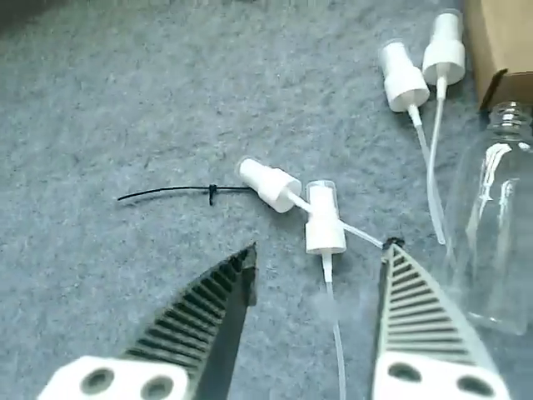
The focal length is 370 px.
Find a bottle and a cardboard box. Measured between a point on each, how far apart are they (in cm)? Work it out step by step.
Bottle: at (487, 270), depth ≈ 20.0 cm
Cardboard box: at (498, 25), depth ≈ 19.0 cm
Difference across the image ≈ 12.6 cm
Depth difference = 20.0 - 19.0 = 1.0 cm
Straight-line distance = √(difference across the image² + depth difference²) = √(12.6² + 1.0²) = 12.6 cm
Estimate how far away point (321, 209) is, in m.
0.22
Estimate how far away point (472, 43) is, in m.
0.22
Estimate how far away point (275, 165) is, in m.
0.25
